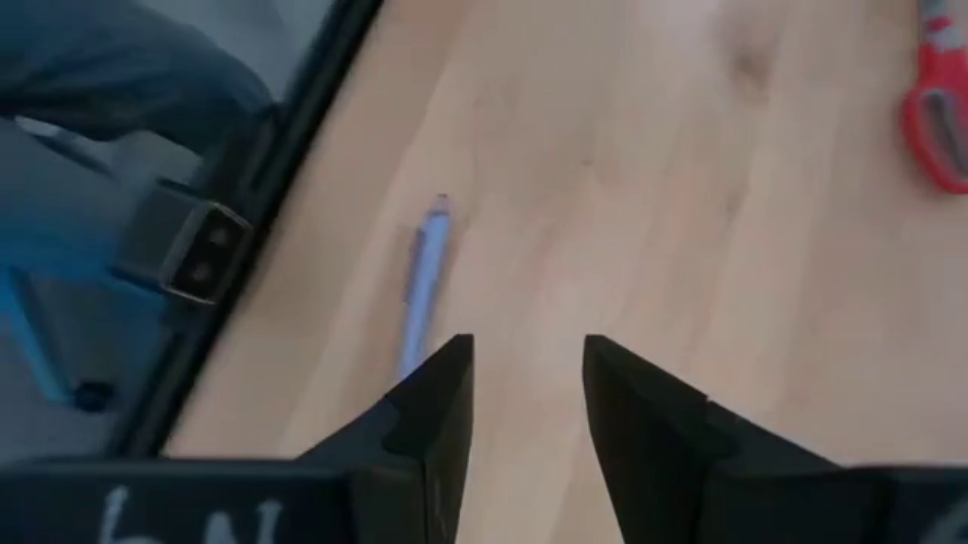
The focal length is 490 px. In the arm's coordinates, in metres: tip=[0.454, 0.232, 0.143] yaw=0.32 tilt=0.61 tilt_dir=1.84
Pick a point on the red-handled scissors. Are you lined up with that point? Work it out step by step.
Red-handled scissors: pixel (936, 115)
Spot straight below the gripper: (490, 379)
Gap right in the picture ≈ 0.271 m
Gap up in the picture ≈ 0.157 m
Picture right, in the arm's axes = (cos(yaw), sin(yaw)) = (cos(0.32), sin(0.32)) = (0.949, 0.315)
Picture up, in the arm's axes = (-sin(yaw), cos(yaw)) = (-0.315, 0.949)
Move = gap right × picture right + gap up × picture up = 0.271 × (0.949, 0.315) + 0.157 × (-0.315, 0.949) = (0.208, 0.234) m
Goal = tip + move = (0.454, 0.232) + (0.208, 0.234) = (0.662, 0.466) m
Length of the move = √(0.208² + 0.234²) = 0.313 m
Lined up (within 0.02 m)? 0.313 ≥ 0.02, so no
